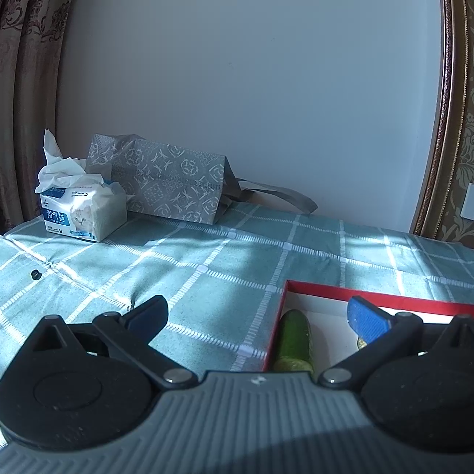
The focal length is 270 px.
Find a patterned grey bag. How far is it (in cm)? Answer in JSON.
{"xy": [172, 181], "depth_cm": 45.4}
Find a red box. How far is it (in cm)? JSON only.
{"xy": [324, 303], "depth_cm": 28.0}
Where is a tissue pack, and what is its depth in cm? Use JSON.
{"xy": [87, 213], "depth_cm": 33.9}
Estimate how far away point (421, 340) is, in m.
0.082
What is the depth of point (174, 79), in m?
0.665
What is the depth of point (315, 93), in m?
0.595
